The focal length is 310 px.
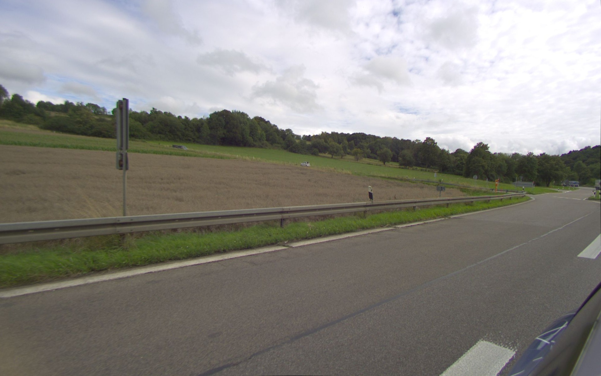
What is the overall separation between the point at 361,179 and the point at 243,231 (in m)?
50.7

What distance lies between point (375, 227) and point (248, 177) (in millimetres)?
33556

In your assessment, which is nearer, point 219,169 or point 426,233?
point 426,233

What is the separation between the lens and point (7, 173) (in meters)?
27.9

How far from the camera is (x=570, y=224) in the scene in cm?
1243

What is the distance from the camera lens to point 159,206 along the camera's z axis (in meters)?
16.5

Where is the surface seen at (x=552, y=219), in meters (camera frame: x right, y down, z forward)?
(11.55, 1.51, 13.99)

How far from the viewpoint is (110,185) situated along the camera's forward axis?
83.9 feet

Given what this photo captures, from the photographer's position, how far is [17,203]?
52.6ft

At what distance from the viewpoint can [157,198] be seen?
67.2 ft

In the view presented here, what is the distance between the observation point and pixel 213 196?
23133mm

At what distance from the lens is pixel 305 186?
3902 centimetres

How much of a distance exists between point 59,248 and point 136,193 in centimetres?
1841

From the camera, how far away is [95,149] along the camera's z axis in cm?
6381

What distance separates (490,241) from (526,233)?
2419 millimetres

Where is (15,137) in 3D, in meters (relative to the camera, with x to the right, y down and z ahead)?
(-60.89, -9.70, 67.34)

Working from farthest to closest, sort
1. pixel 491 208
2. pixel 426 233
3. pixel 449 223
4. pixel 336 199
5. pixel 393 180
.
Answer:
pixel 393 180 > pixel 336 199 > pixel 491 208 > pixel 449 223 > pixel 426 233

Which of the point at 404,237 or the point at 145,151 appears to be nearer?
the point at 404,237

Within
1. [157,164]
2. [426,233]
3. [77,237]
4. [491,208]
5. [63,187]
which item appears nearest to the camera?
[77,237]

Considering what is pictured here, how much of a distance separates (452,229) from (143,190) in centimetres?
2105

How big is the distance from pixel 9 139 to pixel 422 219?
243 ft

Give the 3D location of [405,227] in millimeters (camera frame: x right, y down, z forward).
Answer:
(3764, 1406, 10690)

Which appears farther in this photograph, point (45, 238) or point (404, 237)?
point (404, 237)
